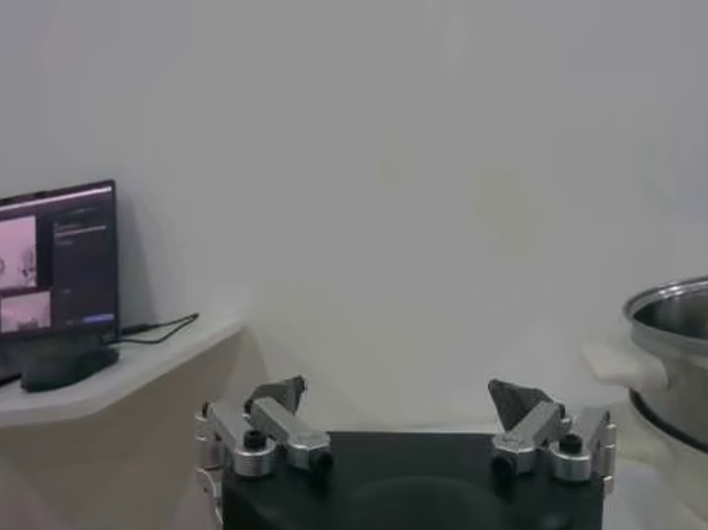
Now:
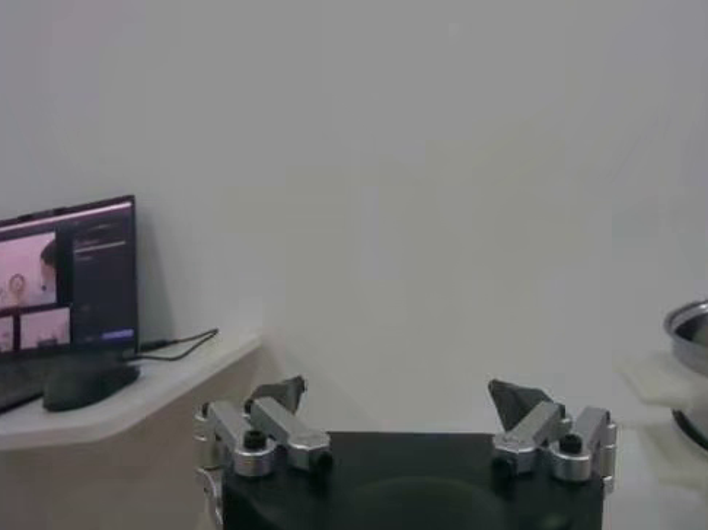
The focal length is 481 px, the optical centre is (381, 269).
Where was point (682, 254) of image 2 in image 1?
[652, 242]
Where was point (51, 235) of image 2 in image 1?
[31, 218]
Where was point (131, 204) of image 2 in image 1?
[112, 189]
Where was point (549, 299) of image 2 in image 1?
[524, 285]
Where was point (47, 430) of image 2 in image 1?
[26, 409]
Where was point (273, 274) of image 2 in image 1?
[254, 259]
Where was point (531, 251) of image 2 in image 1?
[507, 238]
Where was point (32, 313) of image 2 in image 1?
[12, 297]
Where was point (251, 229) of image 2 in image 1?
[232, 214]
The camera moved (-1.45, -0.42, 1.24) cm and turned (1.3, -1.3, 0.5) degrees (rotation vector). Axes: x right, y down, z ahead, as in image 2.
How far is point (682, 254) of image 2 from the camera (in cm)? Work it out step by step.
Match in image 1: (652, 242)
Lens distortion: small
Corrected for the turn = (652, 242) rotated by (-1.3, 1.3, -0.5) degrees = (666, 250)
Shift in x = 666 - 682 = -16 px
Pixels from centre = 666 - 381 = 285 px
Depth = (focal length * move right - pixels from centre * move ahead) / shift = (481 * (-1.45) - 285 * 1.24) / (-16) = (-697.45 - 353.4) / (-16) = -1050.85 / (-16) = 65.7 cm
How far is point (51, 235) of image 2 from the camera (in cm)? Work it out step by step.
Match in image 1: (31, 218)
Lens distortion: small
Corrected for the turn = (31, 218) rotated by (-1.3, 1.3, -0.5) degrees = (48, 233)
Shift in x = 48 - 51 = -3 px, too small to triangulate
Depth by eye ~ 82.3 cm
